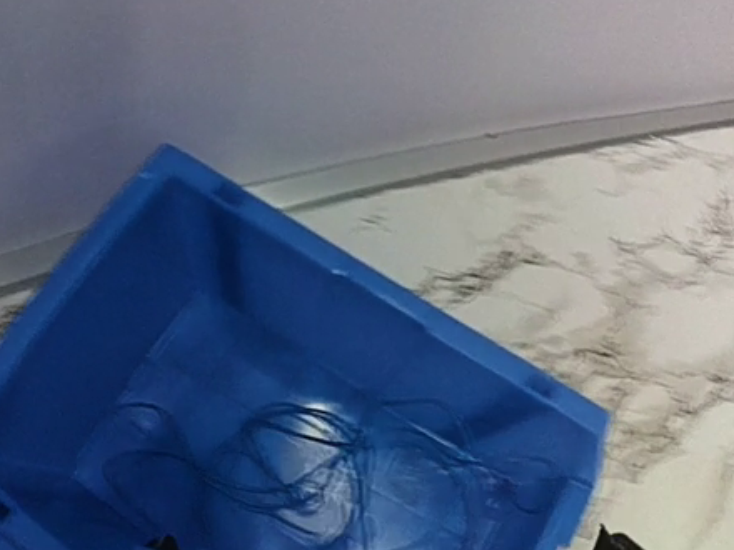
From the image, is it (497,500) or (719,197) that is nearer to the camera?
(497,500)

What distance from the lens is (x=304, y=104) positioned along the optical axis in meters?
0.292

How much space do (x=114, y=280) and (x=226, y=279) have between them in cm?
7.0

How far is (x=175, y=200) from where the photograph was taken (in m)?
0.220

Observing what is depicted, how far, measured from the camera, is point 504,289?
13.17 inches

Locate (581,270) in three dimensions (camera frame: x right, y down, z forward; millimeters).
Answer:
(139, -3, 348)

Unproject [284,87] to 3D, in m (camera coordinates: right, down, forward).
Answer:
(-0.042, -0.095, 0.274)

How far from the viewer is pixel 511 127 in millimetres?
388

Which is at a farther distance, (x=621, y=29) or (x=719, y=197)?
(x=719, y=197)

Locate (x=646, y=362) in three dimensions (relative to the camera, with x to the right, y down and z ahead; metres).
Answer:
(0.179, 0.056, 0.329)

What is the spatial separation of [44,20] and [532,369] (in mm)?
229

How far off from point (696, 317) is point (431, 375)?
0.240m

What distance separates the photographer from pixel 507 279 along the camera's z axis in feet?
1.107

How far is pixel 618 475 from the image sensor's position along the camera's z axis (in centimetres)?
29.6

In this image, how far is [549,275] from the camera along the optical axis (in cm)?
34.3

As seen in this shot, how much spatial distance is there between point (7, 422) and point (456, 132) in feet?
1.038

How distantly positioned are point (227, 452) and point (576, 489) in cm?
17.2

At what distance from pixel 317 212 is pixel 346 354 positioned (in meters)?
0.111

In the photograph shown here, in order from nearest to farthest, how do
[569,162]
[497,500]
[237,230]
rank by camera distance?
[237,230] < [497,500] < [569,162]

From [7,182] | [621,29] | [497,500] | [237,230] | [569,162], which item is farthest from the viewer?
[569,162]

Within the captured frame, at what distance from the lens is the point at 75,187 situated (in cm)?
27.7

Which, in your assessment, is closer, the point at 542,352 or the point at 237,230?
the point at 237,230

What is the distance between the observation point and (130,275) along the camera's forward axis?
0.218 metres
